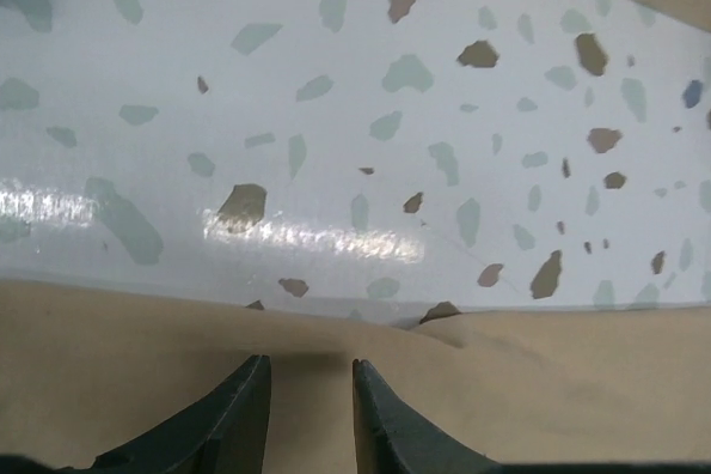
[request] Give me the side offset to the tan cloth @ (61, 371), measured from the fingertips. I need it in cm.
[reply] left: 7.8 cm
